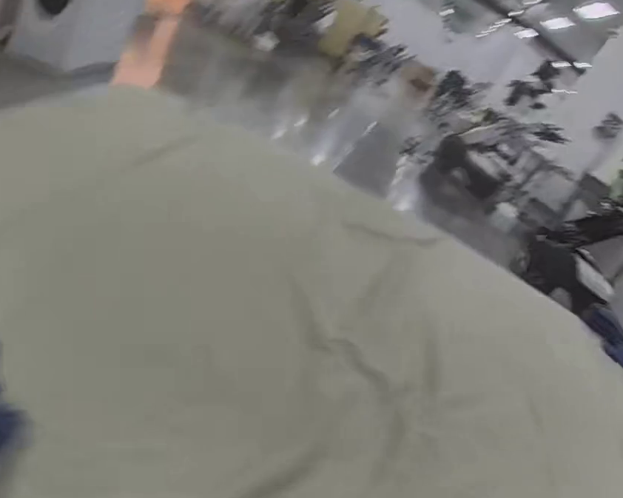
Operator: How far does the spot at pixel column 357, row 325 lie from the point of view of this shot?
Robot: 561 millimeters
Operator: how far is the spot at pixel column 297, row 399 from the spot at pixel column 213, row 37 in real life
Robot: 5990 millimeters
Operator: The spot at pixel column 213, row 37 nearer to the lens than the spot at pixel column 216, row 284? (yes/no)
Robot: no
